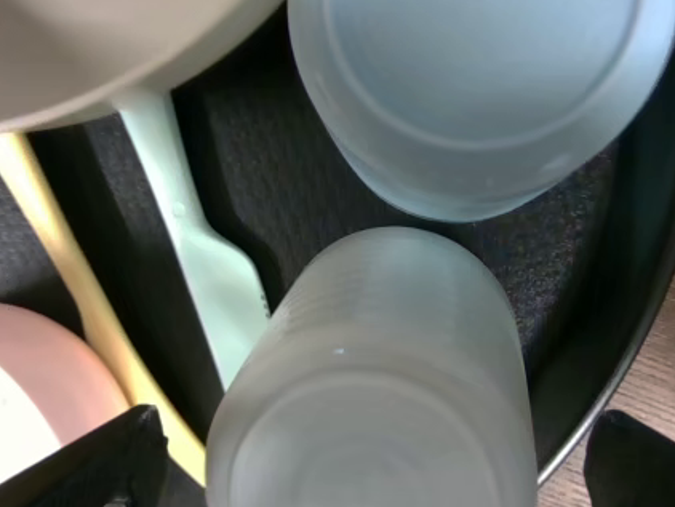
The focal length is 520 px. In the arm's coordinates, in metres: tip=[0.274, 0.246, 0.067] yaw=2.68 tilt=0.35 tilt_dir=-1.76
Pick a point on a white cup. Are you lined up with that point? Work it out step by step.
White cup: pixel (371, 439)
Where the gripper would land: (375, 435)
Gap right in the image ≈ 0.000 m
Gap up in the image ≈ 0.006 m
Image right, in the arm's axes = (cos(yaw), sin(yaw)) = (cos(2.68), sin(2.68)) = (-0.895, 0.445)
Image up, in the arm's axes = (-sin(yaw), cos(yaw)) = (-0.445, -0.895)
Move = gap right · image right + gap up · image up = 0.000 · (-0.895, 0.445) + 0.006 · (-0.445, -0.895) = (-0.003, -0.005) m
Goal = tip + move = (0.274, 0.246) + (-0.003, -0.005) = (0.271, 0.241) m
Length of the move = √((-0.003)² + (-0.005)²) = 0.006 m
Lined up (within 0.02 m)? 0.006 < 0.02, so yes
